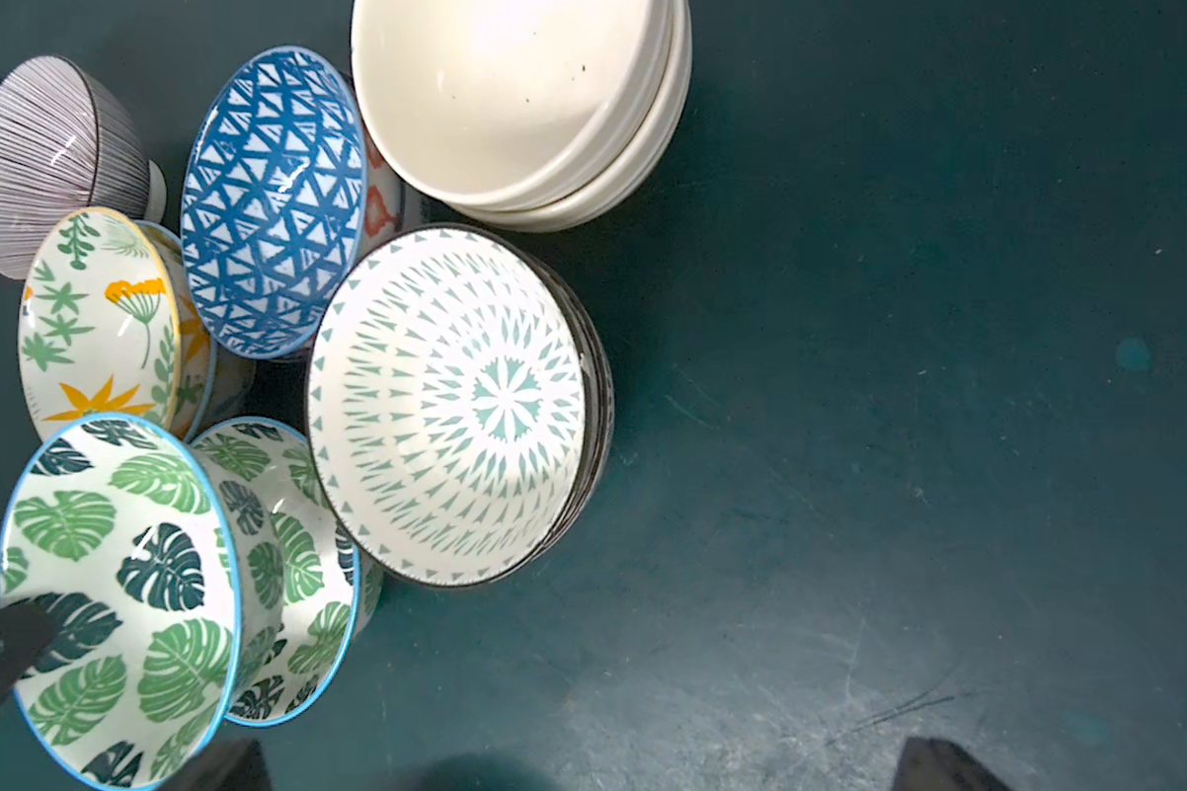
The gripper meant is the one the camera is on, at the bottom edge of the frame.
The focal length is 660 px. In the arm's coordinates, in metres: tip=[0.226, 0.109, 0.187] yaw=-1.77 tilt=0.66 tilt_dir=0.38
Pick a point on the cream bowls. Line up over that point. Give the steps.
Cream bowls: at (521, 21)
Going straight down, the gripper lands at: (736, 585)
Error right in the image ≈ -0.074 m
Error up in the image ≈ 0.205 m
Image right, in the arm's axes = (cos(yaw), sin(yaw)) = (cos(-1.77), sin(-1.77)) = (-0.198, -0.980)
Image up, in the arm's axes = (-sin(yaw), cos(yaw)) = (0.980, -0.198)
Move = error right · image right + error up · image up = -0.074 · (-0.198, -0.980) + 0.205 · (0.980, -0.198) = (0.216, 0.032) m
New position = tip + move = (0.226, 0.109) + (0.216, 0.032) = (0.442, 0.141) m
Length of the move = √(0.216² + 0.032²) = 0.218 m
Lined up before moving (within 0.02 m)? 0.218 ≥ 0.02, so no
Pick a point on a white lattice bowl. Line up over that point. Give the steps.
White lattice bowl: at (448, 405)
Going straight down, the gripper lands at: (736, 585)
Error right in the image ≈ -0.115 m
Error up in the image ≈ 0.066 m
Image right, in the arm's axes = (cos(yaw), sin(yaw)) = (cos(-1.77), sin(-1.77)) = (-0.198, -0.980)
Image up, in the arm's axes = (-sin(yaw), cos(yaw)) = (0.980, -0.198)
Move = error right · image right + error up · image up = -0.115 · (-0.198, -0.980) + 0.066 · (0.980, -0.198) = (0.087, 0.100) m
New position = tip + move = (0.226, 0.109) + (0.087, 0.100) = (0.313, 0.209) m
Length of the move = √(0.087² + 0.100²) = 0.133 m
Lined up before moving (within 0.02 m)? 0.133 ≥ 0.02, so no
